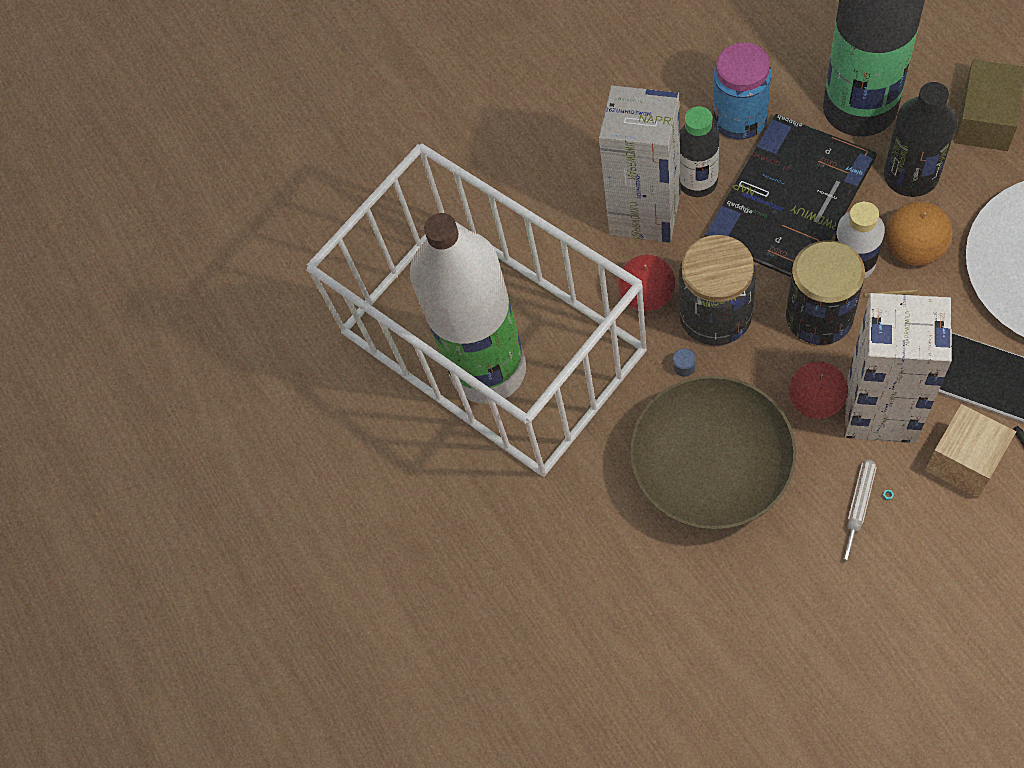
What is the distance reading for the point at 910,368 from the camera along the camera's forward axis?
1.205 metres

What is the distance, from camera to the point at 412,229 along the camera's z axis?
1.497m

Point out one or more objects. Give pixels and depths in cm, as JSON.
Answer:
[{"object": "block", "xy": [990, 105], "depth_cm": 146.8}]

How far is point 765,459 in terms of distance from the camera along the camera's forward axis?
1370 mm

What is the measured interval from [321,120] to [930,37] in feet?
2.503

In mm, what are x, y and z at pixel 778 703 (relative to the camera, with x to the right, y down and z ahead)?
(264, 317, 1275)

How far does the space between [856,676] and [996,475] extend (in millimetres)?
263

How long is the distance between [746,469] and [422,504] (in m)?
0.352

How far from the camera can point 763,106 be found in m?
1.499

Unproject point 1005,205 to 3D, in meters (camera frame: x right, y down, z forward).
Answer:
(0.556, -0.201, 1.450)

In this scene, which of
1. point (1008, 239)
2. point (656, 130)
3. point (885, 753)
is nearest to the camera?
point (885, 753)

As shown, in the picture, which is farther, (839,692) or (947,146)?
(947,146)

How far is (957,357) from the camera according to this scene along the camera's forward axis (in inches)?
54.79

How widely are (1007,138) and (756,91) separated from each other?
0.967 ft

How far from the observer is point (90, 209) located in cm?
162.7

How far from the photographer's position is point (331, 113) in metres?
1.642

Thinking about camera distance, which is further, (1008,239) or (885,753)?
(1008,239)

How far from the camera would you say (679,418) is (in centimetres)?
139.8
